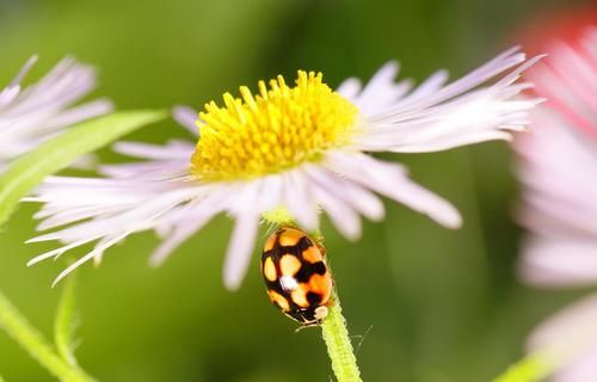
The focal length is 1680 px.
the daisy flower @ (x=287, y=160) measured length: 2.5 centimetres
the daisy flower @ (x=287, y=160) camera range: 8.4 centimetres
